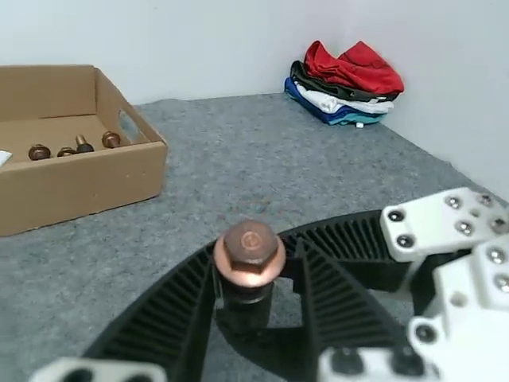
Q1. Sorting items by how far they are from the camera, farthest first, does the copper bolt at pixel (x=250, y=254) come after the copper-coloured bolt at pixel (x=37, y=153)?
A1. yes

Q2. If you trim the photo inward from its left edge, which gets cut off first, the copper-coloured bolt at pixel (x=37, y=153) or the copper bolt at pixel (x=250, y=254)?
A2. the copper-coloured bolt

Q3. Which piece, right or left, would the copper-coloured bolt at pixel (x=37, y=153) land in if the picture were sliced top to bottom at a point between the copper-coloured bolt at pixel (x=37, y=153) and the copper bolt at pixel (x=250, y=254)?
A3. left

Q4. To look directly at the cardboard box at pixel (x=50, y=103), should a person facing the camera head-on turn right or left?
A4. right

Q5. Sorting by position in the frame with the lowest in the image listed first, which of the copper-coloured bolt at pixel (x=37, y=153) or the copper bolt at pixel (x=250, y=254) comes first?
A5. the copper bolt

